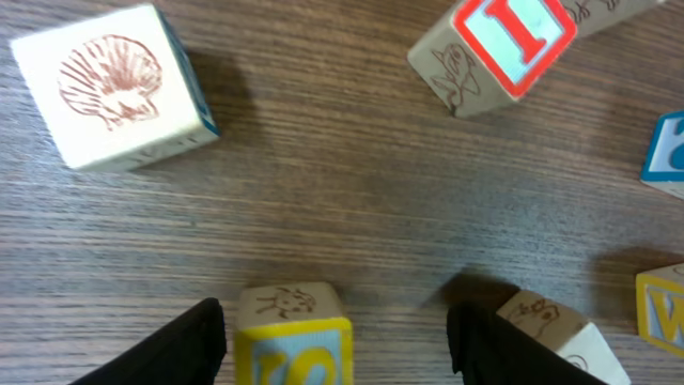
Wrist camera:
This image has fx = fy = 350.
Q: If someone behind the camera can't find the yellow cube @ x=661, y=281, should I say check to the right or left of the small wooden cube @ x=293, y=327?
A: right
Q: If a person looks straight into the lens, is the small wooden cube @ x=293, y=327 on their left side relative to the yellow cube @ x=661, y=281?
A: no
